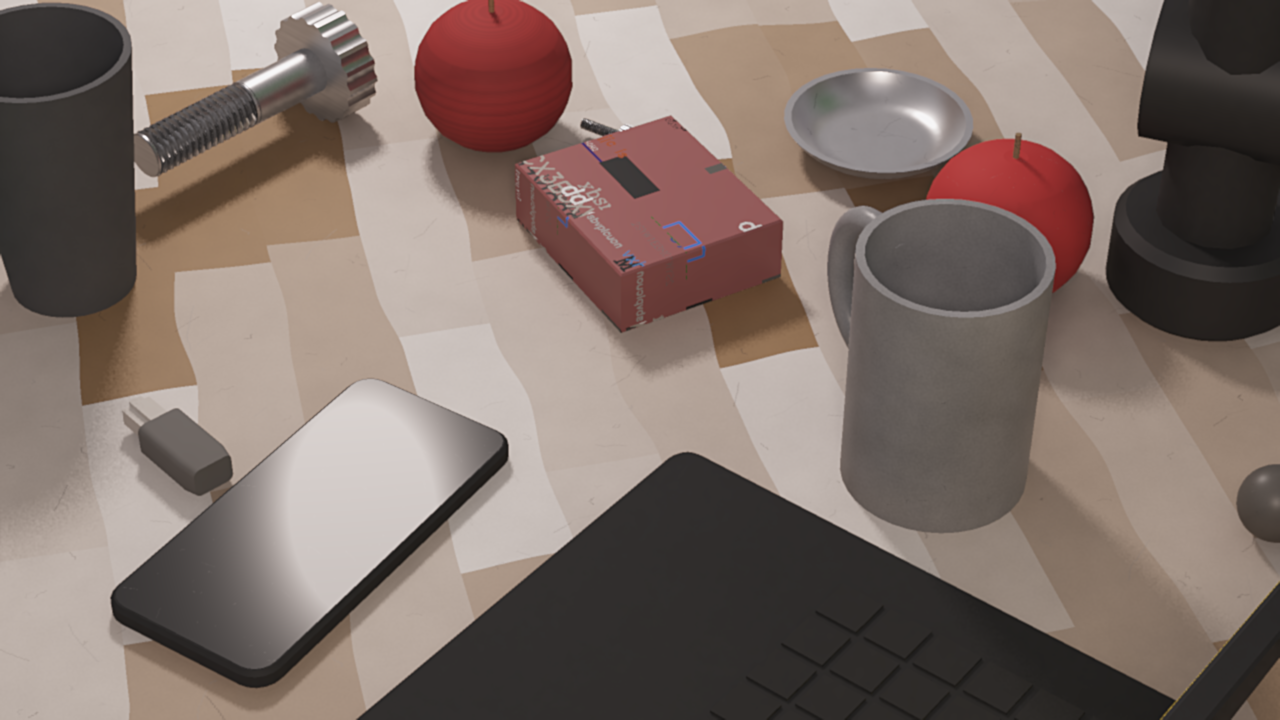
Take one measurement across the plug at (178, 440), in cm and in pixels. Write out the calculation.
Actual span: about 2.0 cm
Edges: (158, 465), (195, 422)
Span in the image = sqrt((195 - 158)^2 + (465 - 422)^2) = 57 px
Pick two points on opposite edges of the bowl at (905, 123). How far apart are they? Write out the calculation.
Actual span: about 7.7 cm
Edges: (785, 123), (972, 123)
Span in the image = 972 - 785 = 187 px
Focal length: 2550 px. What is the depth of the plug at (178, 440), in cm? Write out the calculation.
Depth = focal length * actual span / span in the image = 2550 * 2.0 / 57 = 89.5 cm
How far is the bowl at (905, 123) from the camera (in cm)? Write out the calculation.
Depth = focal length * actual span / span in the image = 2550 * 7.7 / 187 = 105.0 cm
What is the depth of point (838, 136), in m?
1.065
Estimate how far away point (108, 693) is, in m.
0.819
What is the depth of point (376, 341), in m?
0.962
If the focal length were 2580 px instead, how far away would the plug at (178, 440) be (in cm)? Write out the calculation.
Depth = focal length * actual span / span in the image = 2580 * 2.0 / 57 = 90.5 cm
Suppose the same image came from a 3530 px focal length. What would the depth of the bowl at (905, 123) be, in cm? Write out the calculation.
Depth = focal length * actual span / span in the image = 3530 * 7.7 / 187 = 145.4 cm
